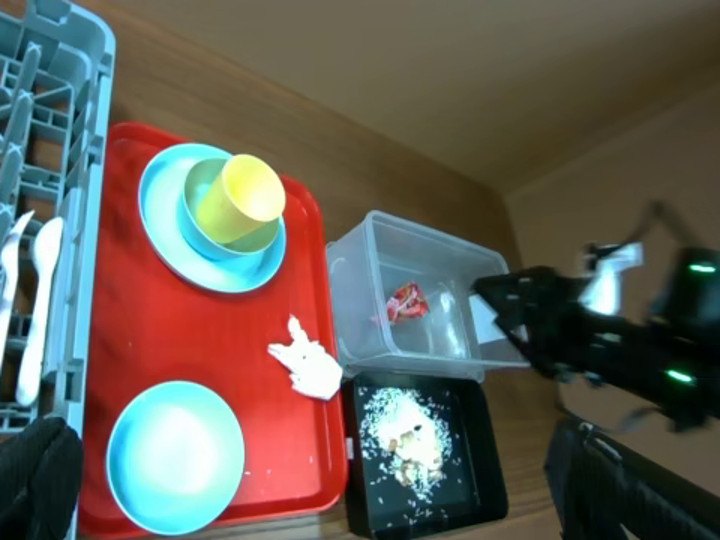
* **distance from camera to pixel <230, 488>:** 40.5 centimetres.
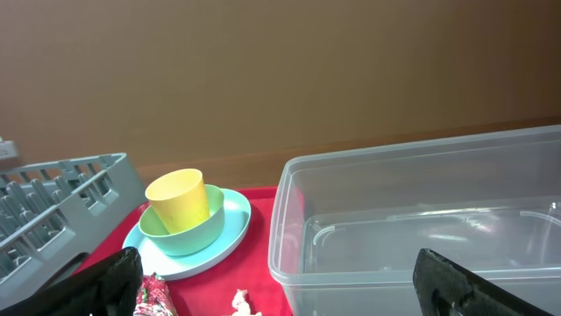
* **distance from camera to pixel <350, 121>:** 59.4 centimetres.
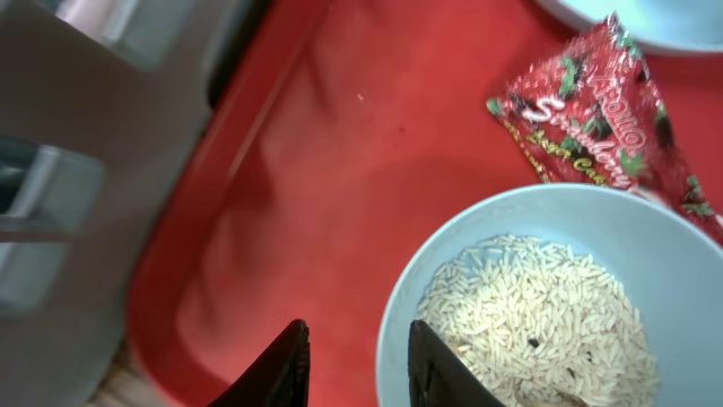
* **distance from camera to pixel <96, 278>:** 14.8 centimetres.
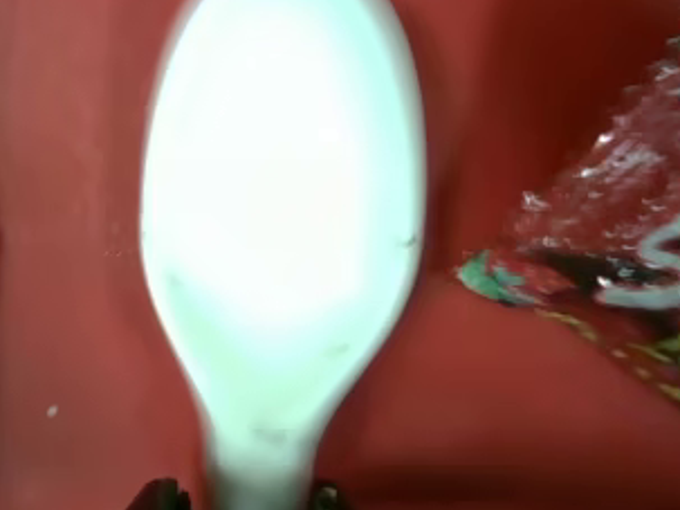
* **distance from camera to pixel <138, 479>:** 10.1 centimetres.
